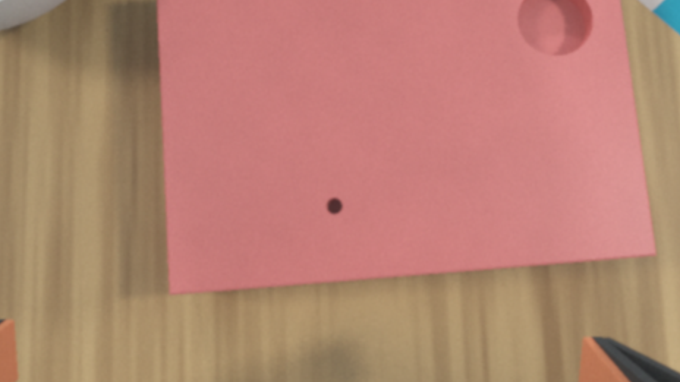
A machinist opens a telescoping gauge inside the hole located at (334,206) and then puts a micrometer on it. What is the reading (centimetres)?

0.4 cm

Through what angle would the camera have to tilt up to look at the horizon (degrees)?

84°

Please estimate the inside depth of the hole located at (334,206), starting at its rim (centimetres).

0.7 cm

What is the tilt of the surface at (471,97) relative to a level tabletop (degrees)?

0°

